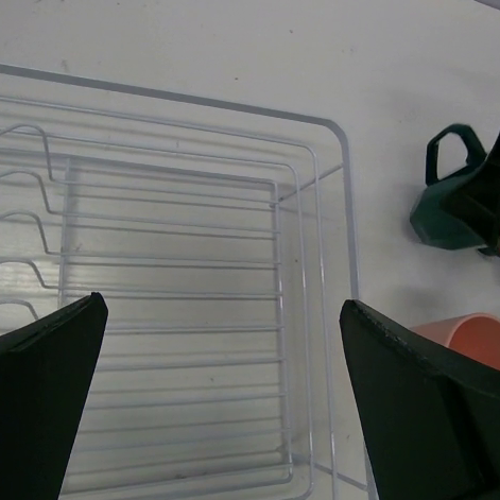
The gripper's remaining advance to be level with the dish rack near (201, 211) is 206 millimetres.
The side-to-side move that centers the gripper on the dish rack near (201, 211) is 33 millimetres to the left.
